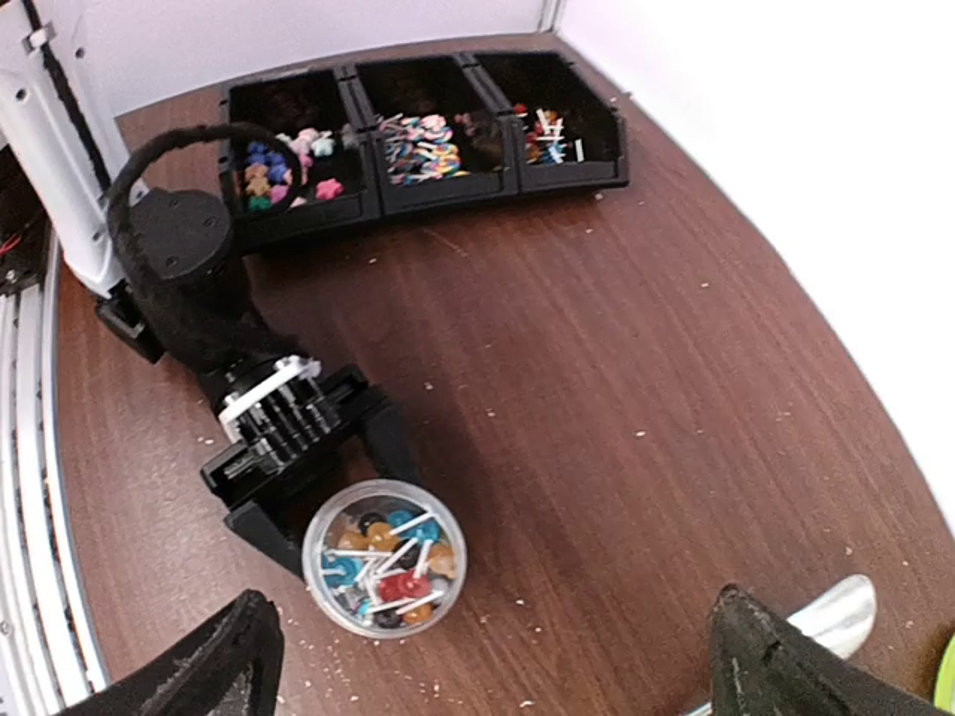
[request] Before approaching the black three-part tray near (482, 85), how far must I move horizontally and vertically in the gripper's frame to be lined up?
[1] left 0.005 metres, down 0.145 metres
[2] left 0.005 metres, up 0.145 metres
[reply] [2] left 0.005 metres, up 0.145 metres
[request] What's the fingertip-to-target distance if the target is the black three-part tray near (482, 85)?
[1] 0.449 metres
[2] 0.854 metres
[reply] [1] 0.449 metres
